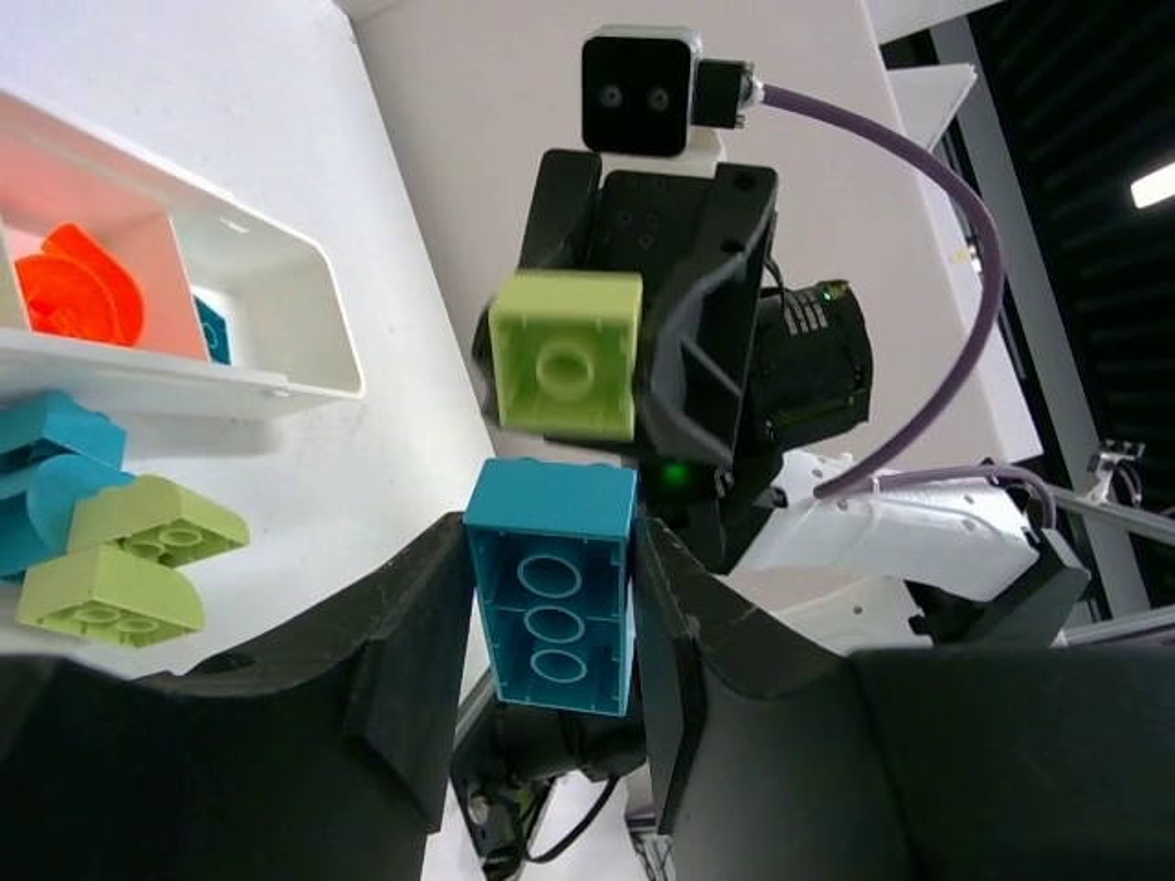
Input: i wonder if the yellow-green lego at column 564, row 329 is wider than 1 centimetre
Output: yes
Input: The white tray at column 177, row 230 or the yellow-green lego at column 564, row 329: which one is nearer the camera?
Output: the yellow-green lego
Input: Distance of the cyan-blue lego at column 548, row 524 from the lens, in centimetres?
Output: 13.2 centimetres
